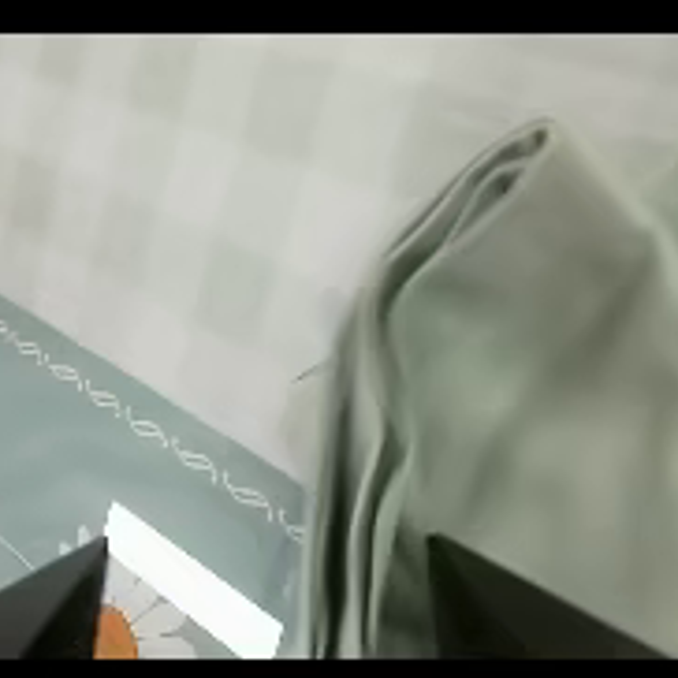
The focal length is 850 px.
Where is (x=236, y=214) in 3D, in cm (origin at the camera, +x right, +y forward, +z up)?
(-4.5, 37.8, 5.5)

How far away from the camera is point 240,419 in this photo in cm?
37.9

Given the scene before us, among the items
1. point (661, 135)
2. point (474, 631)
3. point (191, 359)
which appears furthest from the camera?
point (191, 359)

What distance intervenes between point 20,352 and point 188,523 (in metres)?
0.16

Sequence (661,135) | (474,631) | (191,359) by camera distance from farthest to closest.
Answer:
(191,359)
(661,135)
(474,631)

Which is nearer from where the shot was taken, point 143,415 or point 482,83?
point 482,83

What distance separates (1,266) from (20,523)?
0.501 ft

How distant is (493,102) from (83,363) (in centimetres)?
25.4

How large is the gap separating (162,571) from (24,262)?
19.6 cm

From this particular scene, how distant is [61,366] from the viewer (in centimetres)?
45.8

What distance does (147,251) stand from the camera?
0.41 metres

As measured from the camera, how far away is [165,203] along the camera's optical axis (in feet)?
1.33

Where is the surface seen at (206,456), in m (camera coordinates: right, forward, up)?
(-0.061, 0.391, -0.054)

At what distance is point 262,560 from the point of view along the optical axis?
37.1 cm

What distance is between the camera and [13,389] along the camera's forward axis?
19.15 inches

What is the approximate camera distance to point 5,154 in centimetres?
48.7

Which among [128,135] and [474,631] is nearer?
[474,631]

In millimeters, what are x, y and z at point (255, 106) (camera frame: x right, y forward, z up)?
(-36, 370, 99)

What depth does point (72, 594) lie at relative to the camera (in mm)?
159

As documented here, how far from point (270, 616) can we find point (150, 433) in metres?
0.11

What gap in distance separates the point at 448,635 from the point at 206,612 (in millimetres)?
237

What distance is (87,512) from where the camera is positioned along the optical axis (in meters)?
0.45

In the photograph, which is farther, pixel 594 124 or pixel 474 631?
pixel 594 124
